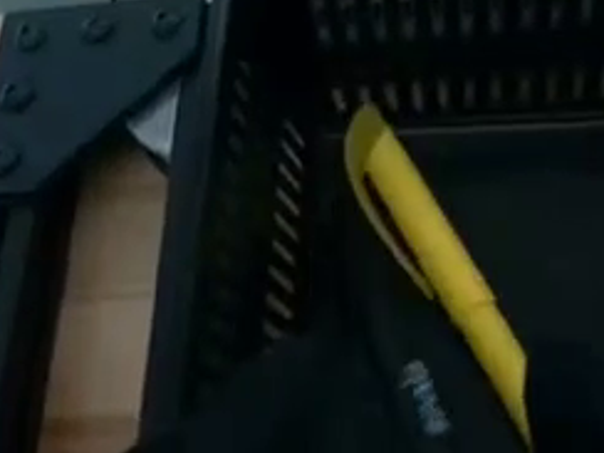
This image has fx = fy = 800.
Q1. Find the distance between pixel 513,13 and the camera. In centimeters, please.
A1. About 18.3 centimeters

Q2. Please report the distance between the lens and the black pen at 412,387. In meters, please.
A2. About 0.183 meters

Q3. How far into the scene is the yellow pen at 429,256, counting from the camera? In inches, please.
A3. About 7.5 inches

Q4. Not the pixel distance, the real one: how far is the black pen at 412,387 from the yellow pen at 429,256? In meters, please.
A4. About 0.031 meters

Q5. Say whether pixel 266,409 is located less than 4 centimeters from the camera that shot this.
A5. No

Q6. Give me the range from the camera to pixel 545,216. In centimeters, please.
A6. About 19.5 centimeters

